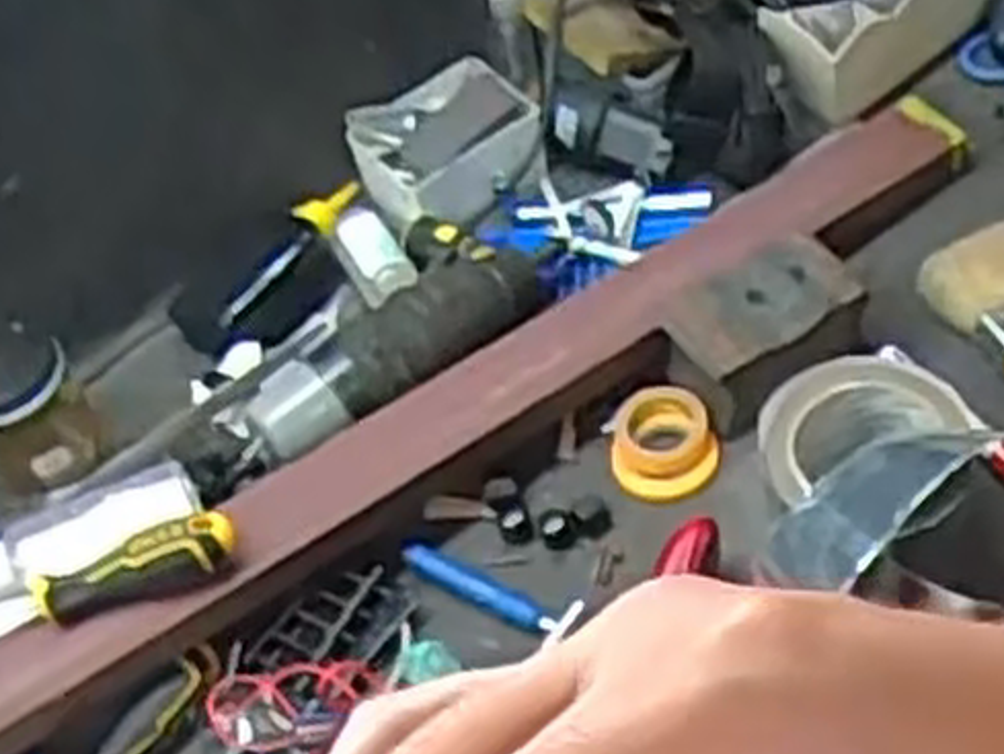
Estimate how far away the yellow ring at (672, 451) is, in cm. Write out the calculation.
Edges: (662, 385), (662, 504)
Real span ≈ 6.7 cm
Span in the image = 504 − 385 = 119 px
Focal length ≈ 1610 px
Distance from the camera = focal length × real span ÷ span in the image = 1610 × 6.7 ÷ 119 = 90.6 cm
